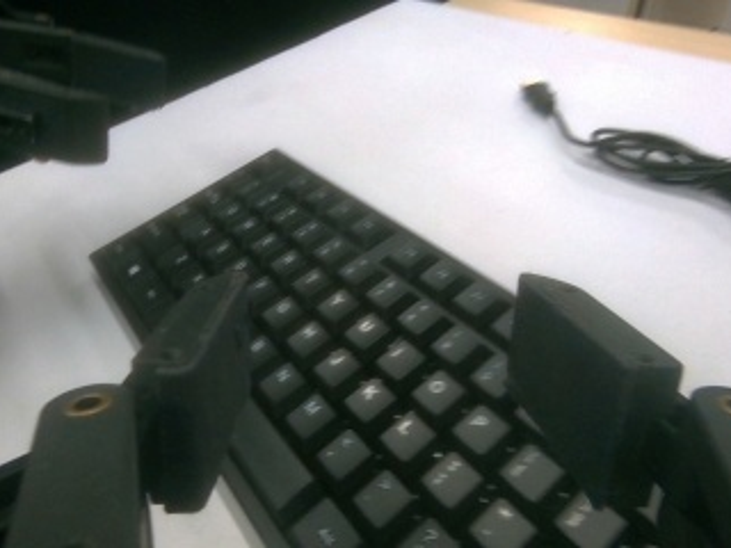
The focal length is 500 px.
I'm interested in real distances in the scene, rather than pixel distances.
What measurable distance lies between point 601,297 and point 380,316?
0.322 feet

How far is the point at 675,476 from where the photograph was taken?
6.8 cm

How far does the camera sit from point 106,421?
5.9cm

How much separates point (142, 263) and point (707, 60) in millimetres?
396

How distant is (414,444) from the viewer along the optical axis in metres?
0.16

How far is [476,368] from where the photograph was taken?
0.18m

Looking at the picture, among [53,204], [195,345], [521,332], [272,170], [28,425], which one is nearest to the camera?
[195,345]

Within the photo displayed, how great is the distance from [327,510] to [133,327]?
12.9 cm

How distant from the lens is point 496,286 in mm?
203

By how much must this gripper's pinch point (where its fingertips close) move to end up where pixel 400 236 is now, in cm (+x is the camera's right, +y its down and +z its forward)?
(1.4, -2.4, 12.1)

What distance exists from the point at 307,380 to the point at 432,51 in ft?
1.13

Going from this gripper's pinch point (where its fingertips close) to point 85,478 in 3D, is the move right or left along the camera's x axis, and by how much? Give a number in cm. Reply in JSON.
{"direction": "left", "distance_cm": 3.2}

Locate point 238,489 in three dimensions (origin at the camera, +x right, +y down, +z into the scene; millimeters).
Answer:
(-42, 72, 163)

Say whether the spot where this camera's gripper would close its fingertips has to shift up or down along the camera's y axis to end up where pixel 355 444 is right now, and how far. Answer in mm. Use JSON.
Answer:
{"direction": "down", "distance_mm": 49}

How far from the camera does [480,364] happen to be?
0.18 m

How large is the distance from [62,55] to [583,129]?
0.948ft

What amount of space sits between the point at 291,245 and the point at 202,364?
17.4 cm

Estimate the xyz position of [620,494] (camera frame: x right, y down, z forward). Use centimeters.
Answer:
(3.8, 3.3, 7.6)

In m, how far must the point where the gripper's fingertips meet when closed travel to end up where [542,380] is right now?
0.04

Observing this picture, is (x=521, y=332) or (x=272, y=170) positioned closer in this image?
(x=521, y=332)

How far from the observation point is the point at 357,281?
0.21 meters

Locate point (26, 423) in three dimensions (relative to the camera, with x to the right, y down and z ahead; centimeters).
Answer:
(-14.8, 6.5, 20.7)

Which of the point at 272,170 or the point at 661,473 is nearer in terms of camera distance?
the point at 661,473

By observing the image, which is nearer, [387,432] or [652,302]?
[387,432]

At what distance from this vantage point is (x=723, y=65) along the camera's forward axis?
351 millimetres

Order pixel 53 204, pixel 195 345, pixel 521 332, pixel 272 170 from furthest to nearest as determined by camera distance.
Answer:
1. pixel 53 204
2. pixel 272 170
3. pixel 521 332
4. pixel 195 345

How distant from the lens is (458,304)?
198 millimetres
